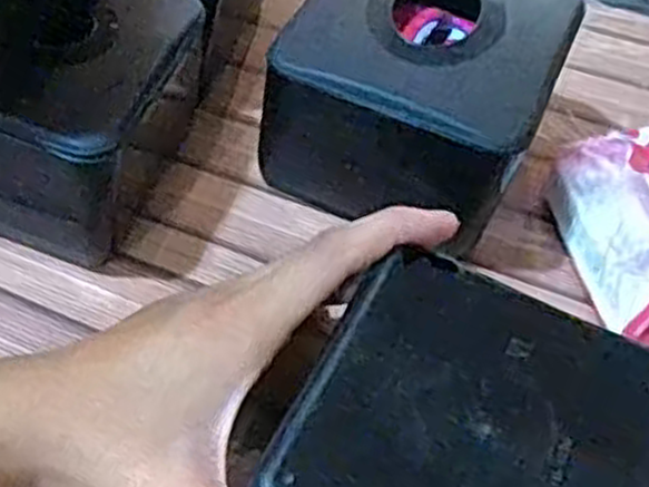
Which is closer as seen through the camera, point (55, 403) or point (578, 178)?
point (55, 403)

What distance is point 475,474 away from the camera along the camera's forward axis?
28.2 cm

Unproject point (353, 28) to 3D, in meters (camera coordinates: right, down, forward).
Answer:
(0.012, -0.096, 0.388)

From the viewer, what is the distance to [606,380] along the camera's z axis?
31.0cm

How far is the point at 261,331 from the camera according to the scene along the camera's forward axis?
11.78 inches

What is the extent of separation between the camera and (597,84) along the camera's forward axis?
538mm

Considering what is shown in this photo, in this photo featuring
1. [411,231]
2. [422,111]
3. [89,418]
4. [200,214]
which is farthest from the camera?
[200,214]

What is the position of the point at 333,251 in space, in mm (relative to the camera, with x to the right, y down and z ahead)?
(1, 2, 311)

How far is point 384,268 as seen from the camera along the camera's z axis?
1.056 ft

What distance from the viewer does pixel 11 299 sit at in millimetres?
374

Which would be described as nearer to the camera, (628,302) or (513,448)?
(513,448)

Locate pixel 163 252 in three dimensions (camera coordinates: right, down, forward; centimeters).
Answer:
(-7.7, 0.4, 40.3)

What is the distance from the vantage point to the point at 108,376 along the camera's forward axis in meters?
0.288

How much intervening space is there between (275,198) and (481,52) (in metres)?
0.119

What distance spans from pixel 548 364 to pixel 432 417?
0.047m

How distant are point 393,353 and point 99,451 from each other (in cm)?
10.2

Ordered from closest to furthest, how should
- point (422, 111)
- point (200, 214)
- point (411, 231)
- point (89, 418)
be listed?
point (89, 418) → point (411, 231) → point (422, 111) → point (200, 214)

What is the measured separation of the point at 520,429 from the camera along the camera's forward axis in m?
0.295

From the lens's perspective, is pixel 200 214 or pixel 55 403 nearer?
pixel 55 403

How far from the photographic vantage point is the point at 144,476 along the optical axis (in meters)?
0.268

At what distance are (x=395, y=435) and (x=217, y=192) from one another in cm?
18.5

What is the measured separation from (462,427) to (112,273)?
0.584 ft
